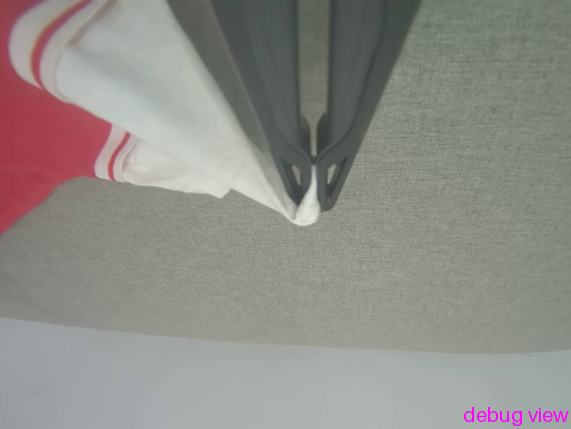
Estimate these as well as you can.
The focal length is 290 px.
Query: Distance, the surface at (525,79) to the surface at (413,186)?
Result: approx. 7.4 cm
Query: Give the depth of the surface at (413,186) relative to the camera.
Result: approx. 17.5 cm
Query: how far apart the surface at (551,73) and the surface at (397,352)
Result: approx. 52.1 cm
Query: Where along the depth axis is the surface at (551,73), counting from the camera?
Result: approx. 12.6 cm
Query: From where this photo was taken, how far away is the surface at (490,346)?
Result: approx. 32.9 cm
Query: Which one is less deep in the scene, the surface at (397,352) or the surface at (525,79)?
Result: the surface at (525,79)
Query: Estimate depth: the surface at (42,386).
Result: approx. 55.0 cm
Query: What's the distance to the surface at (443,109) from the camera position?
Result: approx. 14.4 cm
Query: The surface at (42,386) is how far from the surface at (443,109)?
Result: approx. 78.4 cm
